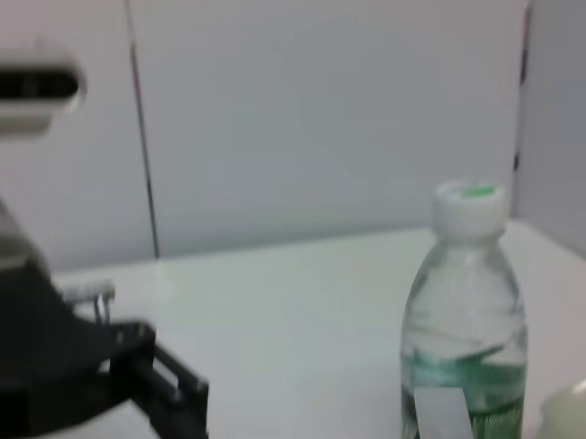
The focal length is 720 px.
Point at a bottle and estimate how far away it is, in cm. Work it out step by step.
Position in the image: (462, 348)
Endpoints: (401, 340), (526, 345)
Span in pixels = √((526 − 401)² + (345 − 340)²) = 125 px
Real span ≈ 5.7 cm
Depth = focal length × real span / span in pixels = 720 × 5.7 / 125 = 32.8 cm
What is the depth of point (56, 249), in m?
0.756
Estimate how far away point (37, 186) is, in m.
0.730
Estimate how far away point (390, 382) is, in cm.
51.5
